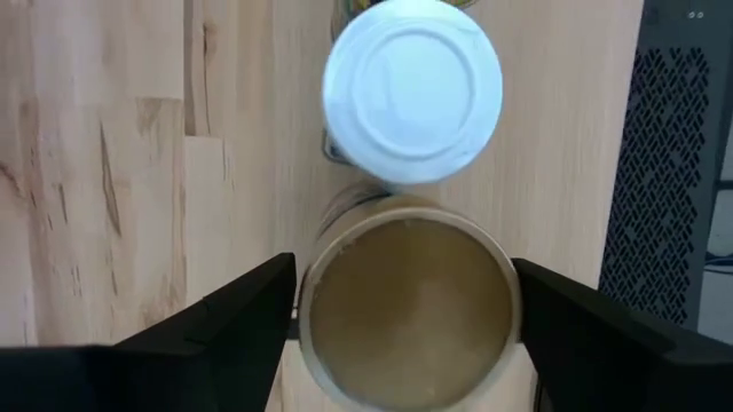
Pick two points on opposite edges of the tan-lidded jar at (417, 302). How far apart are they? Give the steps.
Actual size ≈ 5.7 cm
Opposite edges: (298, 302), (521, 302)
Size in pixels = 521 - 298 = 223 px
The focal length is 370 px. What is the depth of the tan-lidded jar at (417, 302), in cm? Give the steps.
Depth = focal length × actual size / size in pixels = 370 × 5.7 / 223 = 9.5 cm
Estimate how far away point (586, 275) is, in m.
0.22
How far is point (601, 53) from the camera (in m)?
0.20
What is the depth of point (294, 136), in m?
0.34
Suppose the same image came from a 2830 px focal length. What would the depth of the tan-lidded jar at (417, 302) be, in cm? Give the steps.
Depth = focal length × actual size / size in pixels = 2830 × 5.7 / 223 = 72.3 cm
